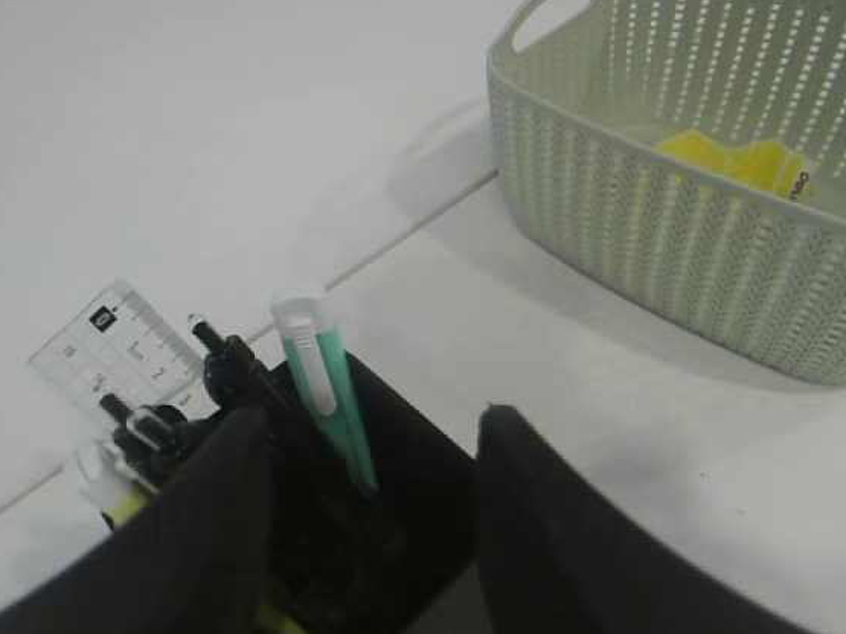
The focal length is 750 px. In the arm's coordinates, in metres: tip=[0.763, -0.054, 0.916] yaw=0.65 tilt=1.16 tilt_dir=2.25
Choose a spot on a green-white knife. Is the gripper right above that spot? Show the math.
Green-white knife: pixel (326, 387)
Where the gripper would land: (388, 613)
Offset right in the picture ≈ -0.016 m
Offset up in the picture ≈ 0.059 m
Picture right, in the arm's axes = (cos(yaw), sin(yaw)) = (cos(0.65), sin(0.65)) = (0.796, 0.605)
Picture up, in the arm's axes = (-sin(yaw), cos(yaw)) = (-0.605, 0.796)
Move = offset right × picture right + offset up × picture up = -0.016 × (0.796, 0.605) + 0.059 × (-0.605, 0.796) = (-0.048, 0.037) m
New position = tip + move = (0.763, -0.054) + (-0.048, 0.037) = (0.715, -0.017) m
Length of the move = √((-0.048)² + 0.037²) = 0.061 m
Lined up (within 0.02 m)? 0.061 ≥ 0.02, so no
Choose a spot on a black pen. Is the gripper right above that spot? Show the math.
Black pen: pixel (224, 363)
Where the gripper would land: (388, 613)
Offset right in the picture ≈ -0.041 m
Offset up in the picture ≈ 0.057 m
Picture right, in the arm's axes = (cos(yaw), sin(yaw)) = (cos(0.65), sin(0.65)) = (0.796, 0.605)
Picture up, in the arm's axes = (-sin(yaw), cos(yaw)) = (-0.605, 0.796)
Move = offset right × picture right + offset up × picture up = -0.041 × (0.796, 0.605) + 0.057 × (-0.605, 0.796) = (-0.067, 0.021) m
New position = tip + move = (0.763, -0.054) + (-0.067, 0.021) = (0.696, -0.033) m
Length of the move = √((-0.067)² + 0.021²) = 0.070 m
Lined up (within 0.02 m)? 0.070 ≥ 0.02, so no
